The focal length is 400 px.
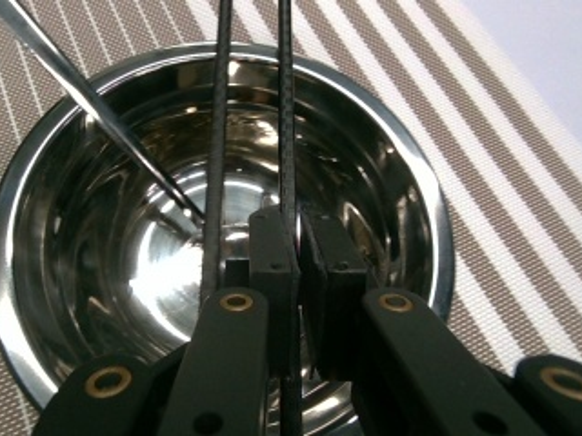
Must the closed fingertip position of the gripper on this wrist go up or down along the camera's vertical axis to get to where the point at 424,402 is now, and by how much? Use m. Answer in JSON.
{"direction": "down", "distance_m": 0.017}

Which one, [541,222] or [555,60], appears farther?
[555,60]

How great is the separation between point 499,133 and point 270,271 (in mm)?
179

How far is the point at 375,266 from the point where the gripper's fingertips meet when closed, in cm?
4.4

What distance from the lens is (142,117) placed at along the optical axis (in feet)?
0.446

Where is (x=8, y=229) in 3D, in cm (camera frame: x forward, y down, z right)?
(10.3, 0.3, -8.0)

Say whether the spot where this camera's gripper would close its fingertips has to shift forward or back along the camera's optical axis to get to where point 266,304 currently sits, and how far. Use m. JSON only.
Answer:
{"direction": "back", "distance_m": 0.044}

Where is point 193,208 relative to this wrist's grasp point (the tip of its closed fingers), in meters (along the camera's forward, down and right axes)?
(0.026, -0.010, -0.035)

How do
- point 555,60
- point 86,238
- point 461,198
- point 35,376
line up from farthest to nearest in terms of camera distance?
point 555,60
point 461,198
point 86,238
point 35,376

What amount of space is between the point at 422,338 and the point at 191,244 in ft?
0.363

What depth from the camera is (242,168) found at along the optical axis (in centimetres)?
16.5

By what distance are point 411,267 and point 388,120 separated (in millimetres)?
50

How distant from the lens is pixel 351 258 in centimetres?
8.0

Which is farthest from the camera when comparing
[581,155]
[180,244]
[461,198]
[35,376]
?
[581,155]

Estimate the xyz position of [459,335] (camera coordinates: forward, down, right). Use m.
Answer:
(0.168, 0.048, 0.068)

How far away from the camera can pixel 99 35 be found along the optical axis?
192 mm

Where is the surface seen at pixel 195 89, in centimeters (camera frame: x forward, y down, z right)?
(14.1, -4.7, -3.5)

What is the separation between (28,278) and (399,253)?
0.374 ft

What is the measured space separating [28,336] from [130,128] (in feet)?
0.243

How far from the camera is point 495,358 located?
0.167m

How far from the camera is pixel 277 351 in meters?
0.078

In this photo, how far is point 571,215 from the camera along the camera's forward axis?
0.198 meters

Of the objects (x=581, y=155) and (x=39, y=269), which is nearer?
(x=39, y=269)

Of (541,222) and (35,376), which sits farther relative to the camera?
(541,222)

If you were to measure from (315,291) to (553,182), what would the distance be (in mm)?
175

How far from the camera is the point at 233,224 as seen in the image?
163mm

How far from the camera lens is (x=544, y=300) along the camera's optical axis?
18.0cm
